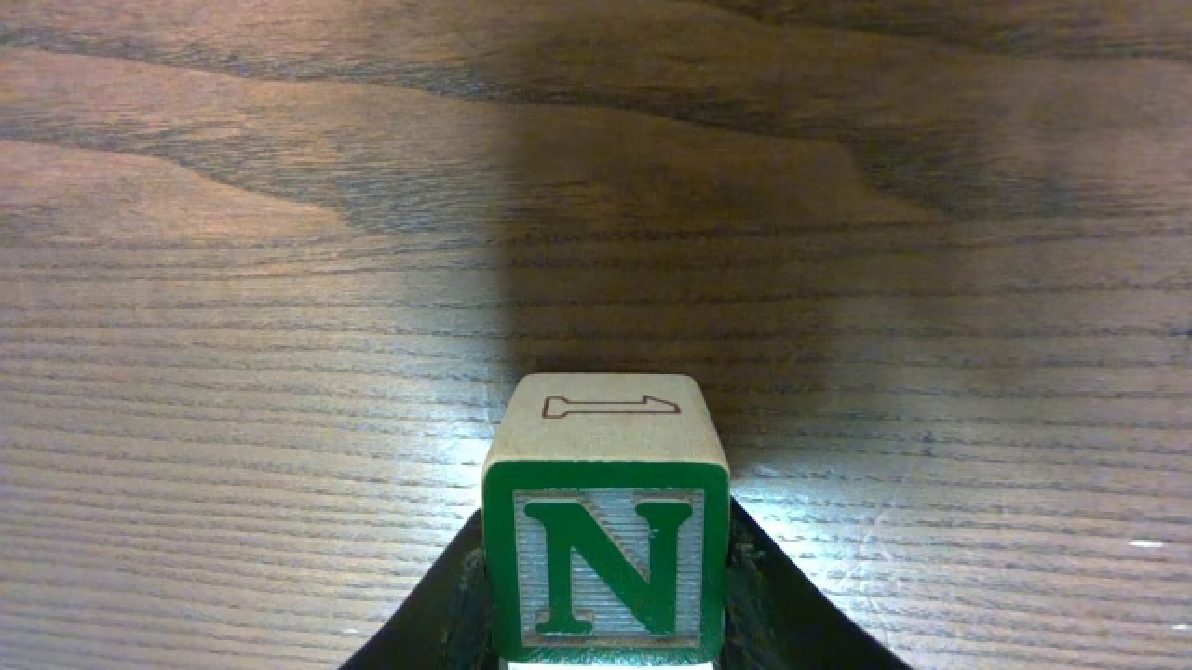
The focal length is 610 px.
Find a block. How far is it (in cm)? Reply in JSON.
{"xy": [606, 466], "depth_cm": 7.5}
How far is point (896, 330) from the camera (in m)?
0.093
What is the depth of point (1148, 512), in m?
0.095
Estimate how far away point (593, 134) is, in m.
0.091
